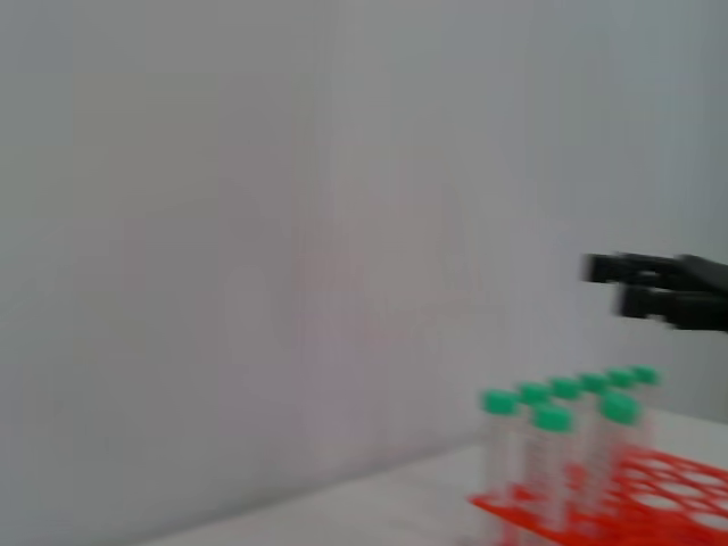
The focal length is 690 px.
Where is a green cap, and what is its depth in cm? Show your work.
Pixel: (620, 408)
Edges: (616, 421), (624, 395)
Apparent size = sqrt((624 - 616)**2 + (421 - 395)**2) = 27 px
Physical size ~ 1.9 cm
Depth = focal length * physical size / apparent size = 690 * 1.9 / 27 = 48.6 cm
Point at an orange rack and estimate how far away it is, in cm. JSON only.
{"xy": [653, 489], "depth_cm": 47.2}
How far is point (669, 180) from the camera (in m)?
0.966
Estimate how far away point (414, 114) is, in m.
0.622
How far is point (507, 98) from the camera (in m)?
0.709
